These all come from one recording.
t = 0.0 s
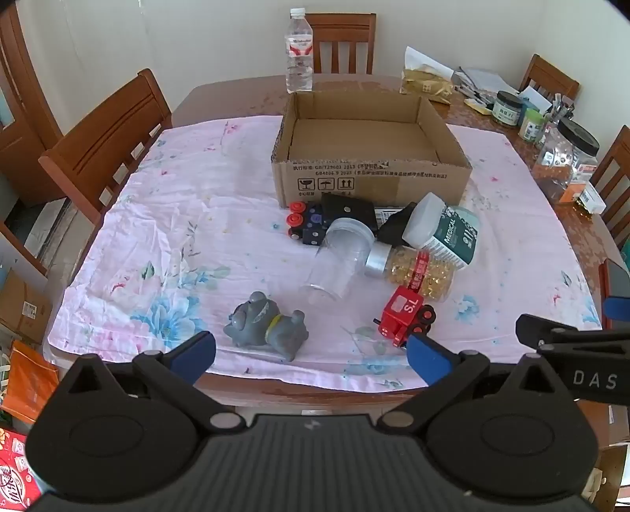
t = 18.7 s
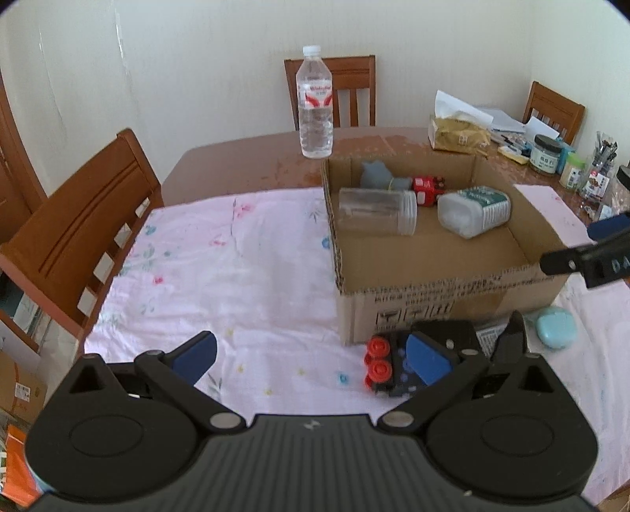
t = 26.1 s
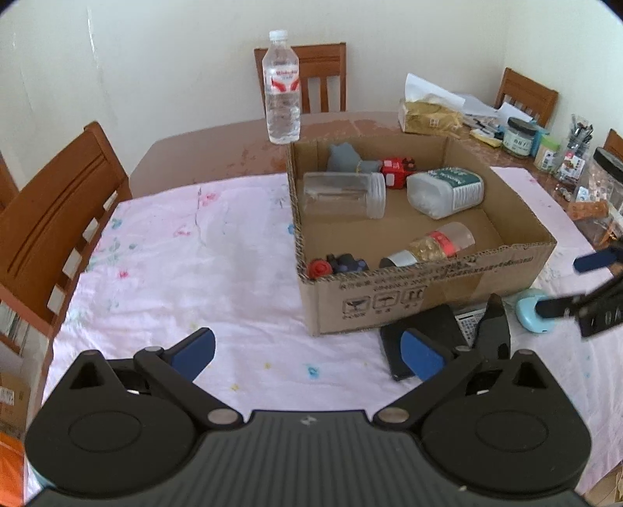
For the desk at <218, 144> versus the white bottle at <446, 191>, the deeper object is the desk.
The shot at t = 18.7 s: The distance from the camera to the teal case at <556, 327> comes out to 220 millimetres.
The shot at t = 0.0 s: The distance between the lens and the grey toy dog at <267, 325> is 256 millimetres.
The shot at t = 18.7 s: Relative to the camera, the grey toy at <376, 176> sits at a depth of 368 millimetres.
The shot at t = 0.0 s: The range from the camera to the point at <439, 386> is 71 millimetres.
